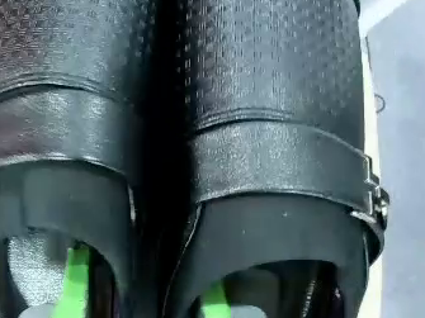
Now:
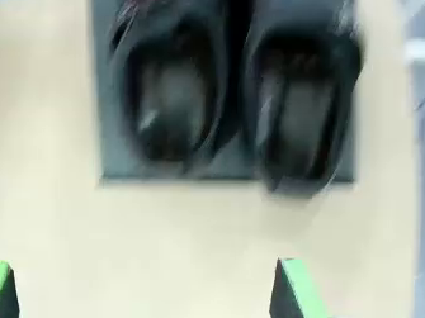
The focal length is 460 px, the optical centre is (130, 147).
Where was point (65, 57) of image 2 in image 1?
out of view
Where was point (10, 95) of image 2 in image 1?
out of view
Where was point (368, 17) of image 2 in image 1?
hidden
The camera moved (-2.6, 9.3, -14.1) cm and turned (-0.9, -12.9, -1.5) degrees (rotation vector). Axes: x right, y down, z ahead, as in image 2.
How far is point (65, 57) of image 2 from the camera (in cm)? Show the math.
Match in image 1: out of view, so can't triangulate
Depth ≈ 45.9 cm
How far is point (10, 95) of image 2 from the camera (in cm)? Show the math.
Match in image 1: out of view, so can't triangulate
Depth ≈ 47.0 cm
